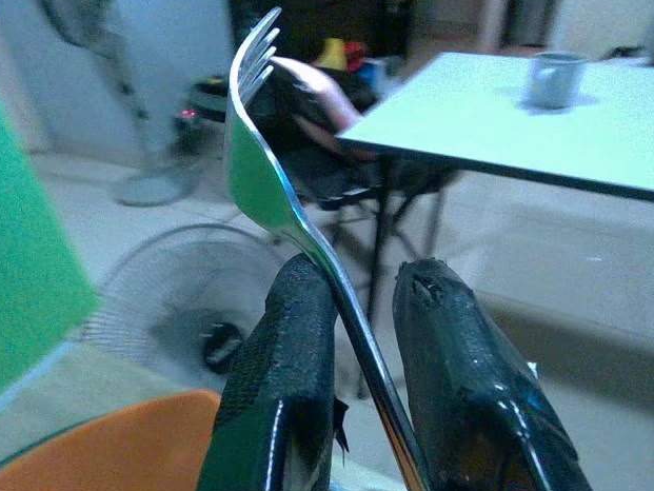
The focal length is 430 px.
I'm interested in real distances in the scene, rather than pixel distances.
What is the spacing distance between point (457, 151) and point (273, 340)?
0.573 metres

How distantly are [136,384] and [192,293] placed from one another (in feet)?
1.576

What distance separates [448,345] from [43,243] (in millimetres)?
322

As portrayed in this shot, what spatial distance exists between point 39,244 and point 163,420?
166 mm

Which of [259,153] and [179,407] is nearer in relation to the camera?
[259,153]

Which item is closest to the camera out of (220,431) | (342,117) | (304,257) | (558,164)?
(220,431)

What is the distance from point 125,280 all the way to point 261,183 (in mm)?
673

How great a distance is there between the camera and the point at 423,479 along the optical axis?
0.074 m

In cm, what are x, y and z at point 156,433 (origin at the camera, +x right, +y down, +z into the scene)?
(-8.8, 9.7, 22.3)

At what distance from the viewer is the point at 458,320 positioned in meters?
0.069

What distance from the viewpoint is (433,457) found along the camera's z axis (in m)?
0.067

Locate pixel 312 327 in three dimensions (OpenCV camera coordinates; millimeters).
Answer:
(-2, 13, 69)

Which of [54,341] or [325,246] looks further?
[54,341]

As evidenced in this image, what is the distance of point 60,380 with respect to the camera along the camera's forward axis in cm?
31.5

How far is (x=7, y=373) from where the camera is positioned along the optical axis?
30.1cm

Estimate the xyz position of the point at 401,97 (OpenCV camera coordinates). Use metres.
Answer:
(0.141, -0.278, 0.808)

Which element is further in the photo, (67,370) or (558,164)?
(558,164)

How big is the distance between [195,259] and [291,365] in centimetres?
75.9

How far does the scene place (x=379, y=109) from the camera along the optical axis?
0.757 m

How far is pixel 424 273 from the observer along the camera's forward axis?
8.2 cm

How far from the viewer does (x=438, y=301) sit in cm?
7.4

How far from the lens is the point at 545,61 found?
72.8 centimetres

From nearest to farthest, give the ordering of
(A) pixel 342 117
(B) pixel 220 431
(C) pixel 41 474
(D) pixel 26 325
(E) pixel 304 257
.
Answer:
(B) pixel 220 431, (E) pixel 304 257, (C) pixel 41 474, (D) pixel 26 325, (A) pixel 342 117
